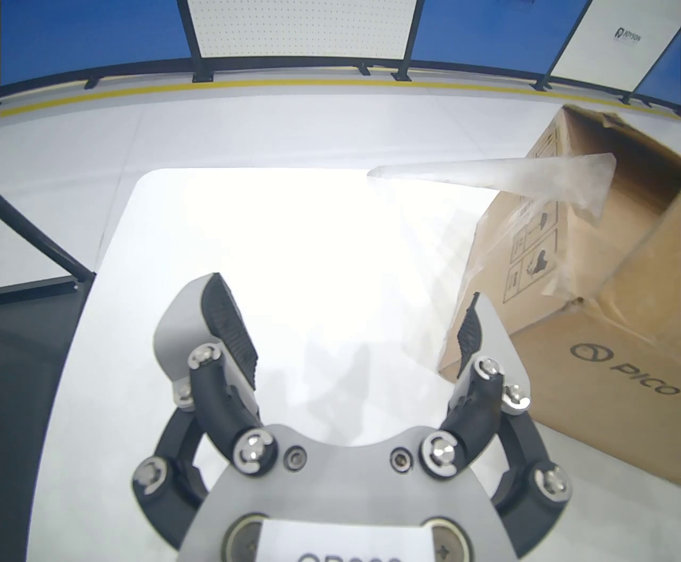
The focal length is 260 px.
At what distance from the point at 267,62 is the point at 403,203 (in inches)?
81.25

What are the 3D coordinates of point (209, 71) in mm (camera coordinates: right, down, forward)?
(-964, -1451, 1667)

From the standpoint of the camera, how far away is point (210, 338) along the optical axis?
0.082 m

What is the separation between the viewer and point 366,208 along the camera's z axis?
13.74 inches

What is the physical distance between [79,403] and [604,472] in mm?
484

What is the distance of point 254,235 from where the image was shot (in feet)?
1.016

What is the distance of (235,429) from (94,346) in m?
0.271

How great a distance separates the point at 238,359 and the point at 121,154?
1.733m

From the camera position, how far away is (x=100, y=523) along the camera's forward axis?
0.544 feet

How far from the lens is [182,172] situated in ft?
1.151

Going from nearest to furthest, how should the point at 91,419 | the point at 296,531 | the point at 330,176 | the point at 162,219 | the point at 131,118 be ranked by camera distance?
1. the point at 296,531
2. the point at 91,419
3. the point at 162,219
4. the point at 330,176
5. the point at 131,118

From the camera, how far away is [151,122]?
1384mm

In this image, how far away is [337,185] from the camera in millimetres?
365

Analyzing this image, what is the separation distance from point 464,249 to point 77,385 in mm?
433

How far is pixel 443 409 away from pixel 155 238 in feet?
1.208

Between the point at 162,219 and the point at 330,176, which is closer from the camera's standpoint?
the point at 162,219

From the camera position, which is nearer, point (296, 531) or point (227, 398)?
point (296, 531)

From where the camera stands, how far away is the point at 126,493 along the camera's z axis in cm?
17.8

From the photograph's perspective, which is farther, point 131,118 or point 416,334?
point 131,118

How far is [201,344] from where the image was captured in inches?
3.20

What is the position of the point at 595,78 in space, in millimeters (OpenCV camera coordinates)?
(2487, -2043, 2244)

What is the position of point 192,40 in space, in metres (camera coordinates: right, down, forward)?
(-0.996, -1.527, 1.497)

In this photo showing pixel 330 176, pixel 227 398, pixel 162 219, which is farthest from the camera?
pixel 330 176
